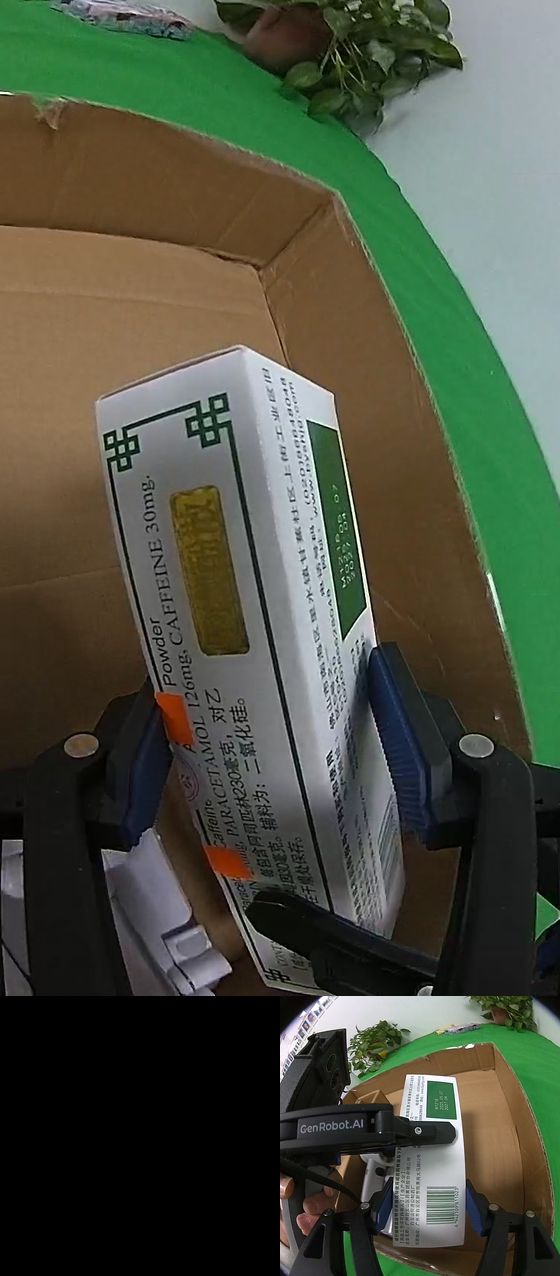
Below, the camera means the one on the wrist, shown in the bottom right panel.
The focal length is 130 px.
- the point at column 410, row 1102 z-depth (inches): 5.6
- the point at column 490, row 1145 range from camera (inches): 6.4
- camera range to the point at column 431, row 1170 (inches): 4.3
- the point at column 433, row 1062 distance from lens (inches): 10.9
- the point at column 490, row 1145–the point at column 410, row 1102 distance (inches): 4.7
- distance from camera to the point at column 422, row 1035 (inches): 32.4
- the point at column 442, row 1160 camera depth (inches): 4.4
